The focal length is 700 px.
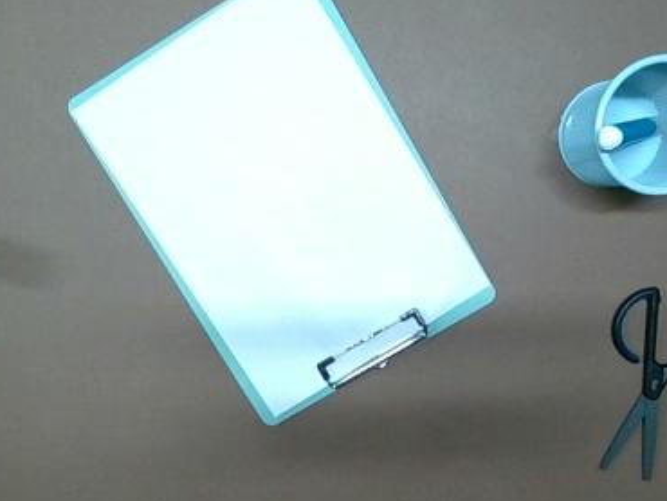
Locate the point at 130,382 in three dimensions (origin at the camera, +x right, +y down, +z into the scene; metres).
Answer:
(-0.172, 0.113, 0.588)

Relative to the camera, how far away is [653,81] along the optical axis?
0.498 m

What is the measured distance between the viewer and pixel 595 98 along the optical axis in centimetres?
48.3

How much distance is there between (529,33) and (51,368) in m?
0.476

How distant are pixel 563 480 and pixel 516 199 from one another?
242 millimetres

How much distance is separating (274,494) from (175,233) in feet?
0.779

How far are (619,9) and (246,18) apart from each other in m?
0.289

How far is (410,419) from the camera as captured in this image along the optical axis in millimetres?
578

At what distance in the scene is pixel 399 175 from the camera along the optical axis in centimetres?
56.3

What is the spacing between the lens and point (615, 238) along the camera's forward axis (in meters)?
0.559

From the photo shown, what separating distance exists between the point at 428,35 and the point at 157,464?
1.374ft

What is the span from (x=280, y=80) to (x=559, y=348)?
0.313 meters

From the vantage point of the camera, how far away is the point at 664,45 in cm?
54.7

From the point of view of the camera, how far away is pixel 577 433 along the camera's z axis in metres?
0.571

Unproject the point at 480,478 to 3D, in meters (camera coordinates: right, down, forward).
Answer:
(0.126, 0.195, 0.578)

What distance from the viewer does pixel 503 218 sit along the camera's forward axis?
0.562 metres

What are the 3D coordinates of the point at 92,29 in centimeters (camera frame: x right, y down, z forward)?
(-18.9, -17.2, 56.9)

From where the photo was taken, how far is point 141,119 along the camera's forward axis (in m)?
0.571
